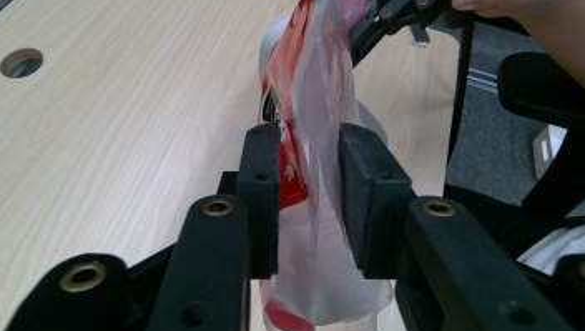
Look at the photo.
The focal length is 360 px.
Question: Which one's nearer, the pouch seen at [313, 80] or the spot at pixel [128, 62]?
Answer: The pouch seen at [313, 80].

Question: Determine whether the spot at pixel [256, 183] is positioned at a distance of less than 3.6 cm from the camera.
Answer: No.

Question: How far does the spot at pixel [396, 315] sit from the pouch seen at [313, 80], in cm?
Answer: 28.4 cm.

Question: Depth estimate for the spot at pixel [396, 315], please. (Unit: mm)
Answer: 325 mm.

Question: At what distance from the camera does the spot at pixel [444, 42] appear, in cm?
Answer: 48.8 cm.

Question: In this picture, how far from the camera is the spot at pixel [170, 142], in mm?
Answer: 390 mm.

